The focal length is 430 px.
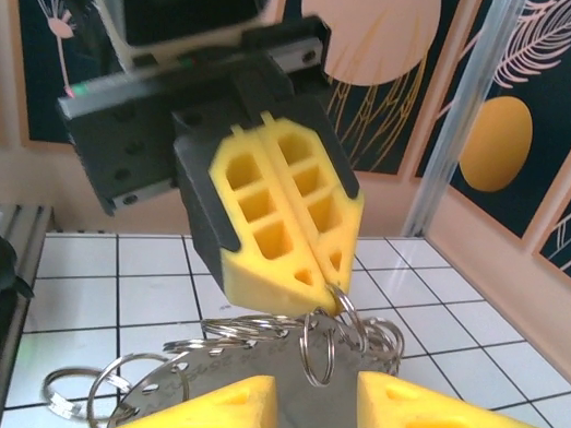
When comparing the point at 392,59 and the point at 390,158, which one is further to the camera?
the point at 390,158

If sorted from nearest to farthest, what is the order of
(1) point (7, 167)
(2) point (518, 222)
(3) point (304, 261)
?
(3) point (304, 261) < (1) point (7, 167) < (2) point (518, 222)

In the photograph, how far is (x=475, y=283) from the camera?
793 mm

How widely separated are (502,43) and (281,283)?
2.729ft

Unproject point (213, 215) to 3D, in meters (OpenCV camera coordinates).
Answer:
(-0.021, 0.001, 0.127)

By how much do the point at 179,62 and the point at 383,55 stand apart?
2.264 ft

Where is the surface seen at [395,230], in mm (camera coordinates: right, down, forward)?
(252, 39, 974)

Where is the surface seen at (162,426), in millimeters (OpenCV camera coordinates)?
(-20, 34, 68)

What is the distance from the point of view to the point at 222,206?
0.423 ft

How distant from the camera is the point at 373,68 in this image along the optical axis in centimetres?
77.0

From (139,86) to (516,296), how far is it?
76.9 centimetres

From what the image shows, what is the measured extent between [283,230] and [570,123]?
2.311ft

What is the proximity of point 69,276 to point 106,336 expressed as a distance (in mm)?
127

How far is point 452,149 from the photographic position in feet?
2.88

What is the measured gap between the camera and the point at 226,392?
3.15 inches

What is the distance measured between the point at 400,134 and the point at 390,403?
831mm

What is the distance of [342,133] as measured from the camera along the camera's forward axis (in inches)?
32.14

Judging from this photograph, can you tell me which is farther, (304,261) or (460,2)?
(460,2)

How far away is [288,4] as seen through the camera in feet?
2.23

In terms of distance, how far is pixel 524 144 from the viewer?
2.407ft

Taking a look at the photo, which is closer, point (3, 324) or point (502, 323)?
point (3, 324)

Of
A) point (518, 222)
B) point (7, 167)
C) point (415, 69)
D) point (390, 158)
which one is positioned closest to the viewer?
point (7, 167)

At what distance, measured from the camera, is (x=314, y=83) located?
0.18 meters
